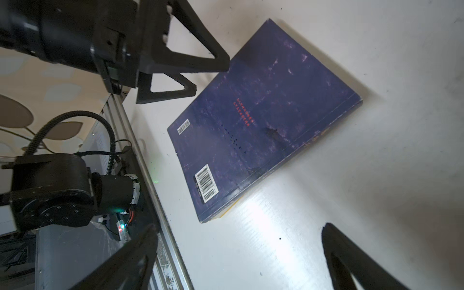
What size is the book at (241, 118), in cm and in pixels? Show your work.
True size ~ 20.2 cm
Edge pixels: (181, 166), (317, 59)
Size in the image = sqrt((317 - 181)**2 + (166 - 59)**2) = 173 px
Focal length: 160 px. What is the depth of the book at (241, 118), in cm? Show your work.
Distance = focal length * true size / size in the image = 160 * 20.2 / 173 = 18.7 cm
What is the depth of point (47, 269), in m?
0.43
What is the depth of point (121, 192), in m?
0.28
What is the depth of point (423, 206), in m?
0.13
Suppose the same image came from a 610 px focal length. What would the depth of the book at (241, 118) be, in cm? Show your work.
Distance = focal length * true size / size in the image = 610 * 20.2 / 173 = 71.2 cm
